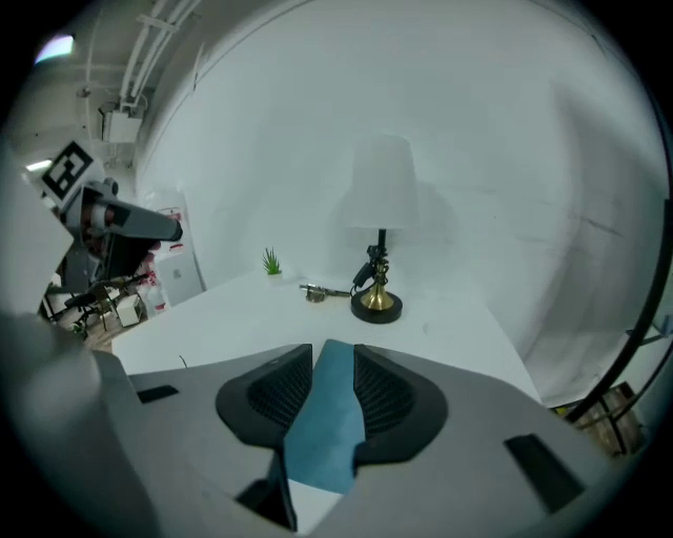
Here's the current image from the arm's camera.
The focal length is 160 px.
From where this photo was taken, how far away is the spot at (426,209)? around 37.0 cm
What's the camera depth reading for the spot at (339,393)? around 18.7 cm
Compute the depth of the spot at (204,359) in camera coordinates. around 22.7 cm
